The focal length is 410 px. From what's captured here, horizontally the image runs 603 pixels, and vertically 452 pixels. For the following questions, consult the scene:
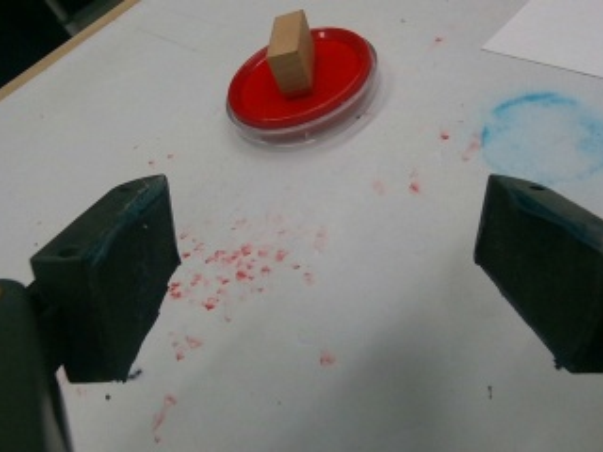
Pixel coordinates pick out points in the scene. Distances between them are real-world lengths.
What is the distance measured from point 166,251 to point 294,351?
0.06 metres

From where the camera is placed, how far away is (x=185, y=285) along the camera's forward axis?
169mm

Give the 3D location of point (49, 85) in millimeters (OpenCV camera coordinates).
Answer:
(-212, -118, 344)

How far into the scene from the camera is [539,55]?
18.0 cm

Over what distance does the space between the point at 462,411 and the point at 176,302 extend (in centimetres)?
11.1

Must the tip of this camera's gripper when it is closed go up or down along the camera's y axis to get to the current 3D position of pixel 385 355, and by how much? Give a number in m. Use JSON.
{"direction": "down", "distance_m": 0.045}

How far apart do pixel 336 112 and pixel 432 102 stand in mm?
44

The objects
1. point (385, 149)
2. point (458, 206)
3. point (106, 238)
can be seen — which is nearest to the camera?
point (106, 238)

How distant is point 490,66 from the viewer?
0.612ft

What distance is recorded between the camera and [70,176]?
0.25 meters

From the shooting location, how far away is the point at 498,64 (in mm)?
185

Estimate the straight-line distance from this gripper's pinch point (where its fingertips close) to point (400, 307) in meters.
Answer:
0.05

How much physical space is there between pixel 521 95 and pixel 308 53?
9.6cm

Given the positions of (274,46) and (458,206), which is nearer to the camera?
(458,206)

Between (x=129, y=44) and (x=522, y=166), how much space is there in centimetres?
32.2

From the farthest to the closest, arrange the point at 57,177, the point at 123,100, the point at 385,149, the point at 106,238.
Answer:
1. the point at 123,100
2. the point at 57,177
3. the point at 385,149
4. the point at 106,238

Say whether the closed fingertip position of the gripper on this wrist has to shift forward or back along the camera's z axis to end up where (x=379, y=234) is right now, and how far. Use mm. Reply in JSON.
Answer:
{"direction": "forward", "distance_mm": 46}

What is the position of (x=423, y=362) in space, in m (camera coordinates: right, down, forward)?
(0.036, 0.041, 0.122)

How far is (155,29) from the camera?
34.0 cm

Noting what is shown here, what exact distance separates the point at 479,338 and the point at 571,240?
5.5cm

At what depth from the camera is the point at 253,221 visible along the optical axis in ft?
0.58

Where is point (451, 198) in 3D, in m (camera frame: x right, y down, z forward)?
(0.056, -0.010, 0.152)

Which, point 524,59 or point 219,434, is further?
point 524,59

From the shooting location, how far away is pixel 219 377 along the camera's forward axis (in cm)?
14.0

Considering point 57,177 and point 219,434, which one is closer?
point 219,434

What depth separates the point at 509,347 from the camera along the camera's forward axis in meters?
0.12

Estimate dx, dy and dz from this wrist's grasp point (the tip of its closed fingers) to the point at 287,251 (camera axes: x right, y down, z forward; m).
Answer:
(-0.011, 0.015, 0.055)
